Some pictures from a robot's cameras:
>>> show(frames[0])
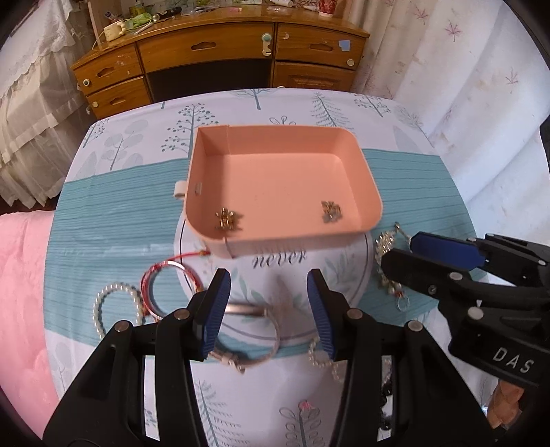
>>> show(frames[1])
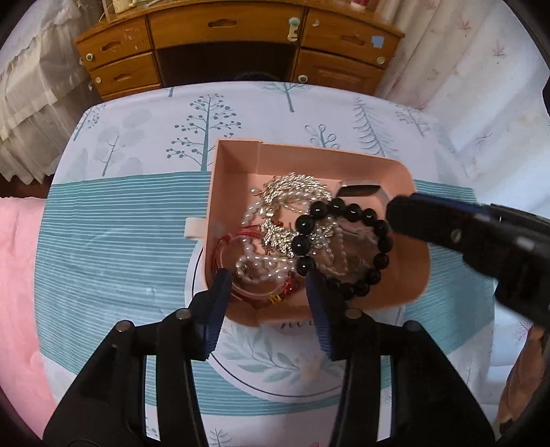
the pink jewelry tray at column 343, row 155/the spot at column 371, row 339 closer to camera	the spot at column 371, row 339
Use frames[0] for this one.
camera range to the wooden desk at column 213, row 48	543 millimetres
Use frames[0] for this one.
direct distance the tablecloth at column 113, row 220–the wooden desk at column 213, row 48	678 millimetres
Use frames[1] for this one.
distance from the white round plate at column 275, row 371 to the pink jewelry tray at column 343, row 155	189 millimetres
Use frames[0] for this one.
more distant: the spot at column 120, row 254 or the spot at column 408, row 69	the spot at column 408, row 69
